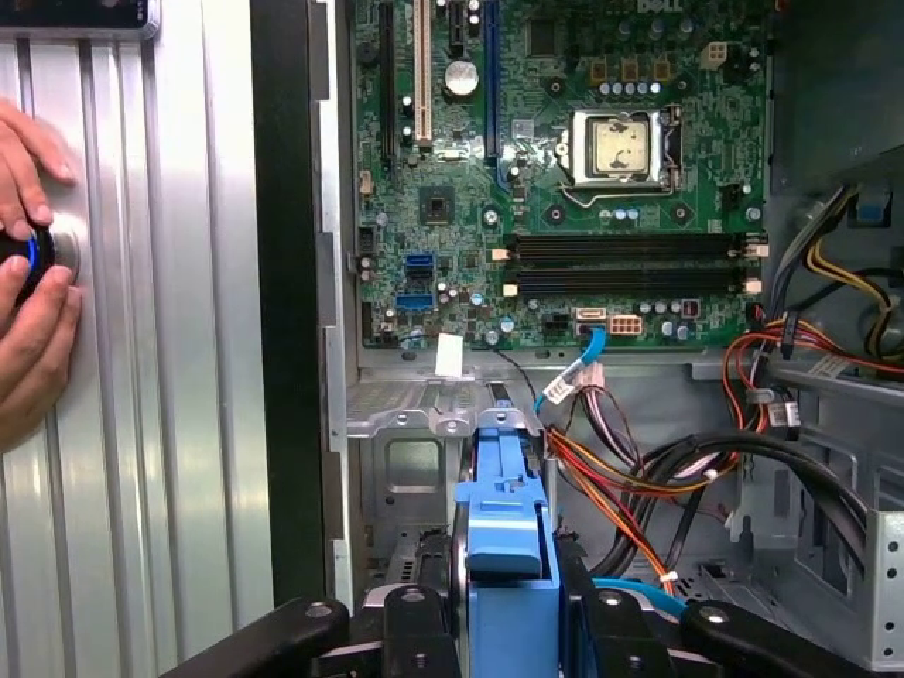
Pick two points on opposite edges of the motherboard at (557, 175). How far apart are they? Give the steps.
Actual size ≈ 24.5 cm
Edges: (358, 175), (764, 175)
Apparent size = 764 - 358 = 406 px
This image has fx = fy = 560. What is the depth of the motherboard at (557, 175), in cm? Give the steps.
Distance = focal length × actual size / apparent size = 560 × 24.5 / 406 = 33.8 cm
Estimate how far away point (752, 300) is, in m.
0.339
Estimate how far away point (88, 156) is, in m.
0.357
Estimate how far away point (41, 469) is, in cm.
37.2
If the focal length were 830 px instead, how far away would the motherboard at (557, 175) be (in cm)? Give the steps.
Distance = focal length × actual size / apparent size = 830 × 24.5 / 406 = 50.1 cm
